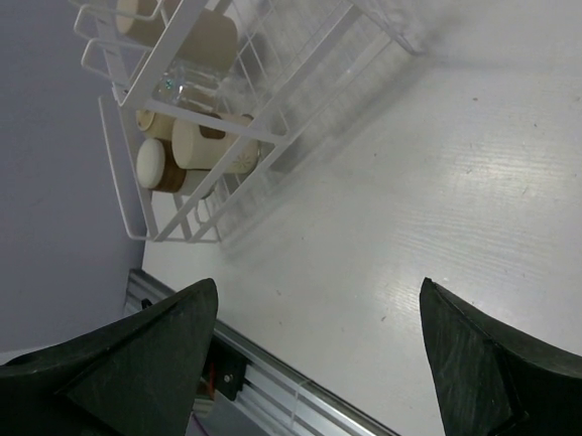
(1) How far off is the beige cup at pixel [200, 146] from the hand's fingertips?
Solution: roughly 345 mm
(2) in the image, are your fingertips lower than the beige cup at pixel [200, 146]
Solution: yes
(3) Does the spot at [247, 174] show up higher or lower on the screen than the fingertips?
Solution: higher
